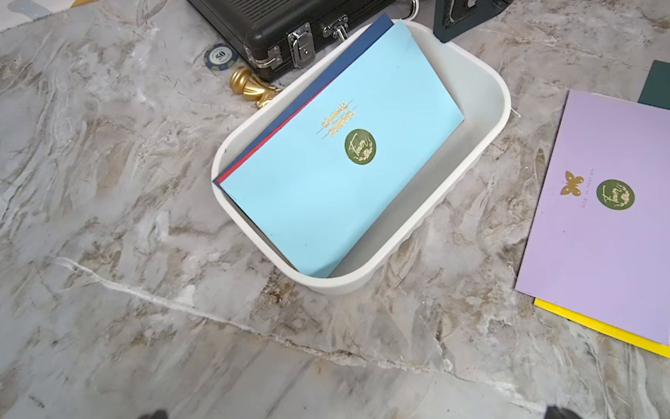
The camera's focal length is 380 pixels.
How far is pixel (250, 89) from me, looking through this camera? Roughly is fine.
Its depth is about 41 centimetres.
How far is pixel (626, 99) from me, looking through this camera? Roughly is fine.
Its depth is about 38 centimetres.
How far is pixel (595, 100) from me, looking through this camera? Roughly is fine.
Its depth is about 38 centimetres.
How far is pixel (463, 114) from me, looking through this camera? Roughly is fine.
Its depth is about 37 centimetres.
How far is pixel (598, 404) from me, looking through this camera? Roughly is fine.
Its depth is about 27 centimetres.
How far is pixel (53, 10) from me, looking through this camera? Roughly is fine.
Its depth is about 53 centimetres.
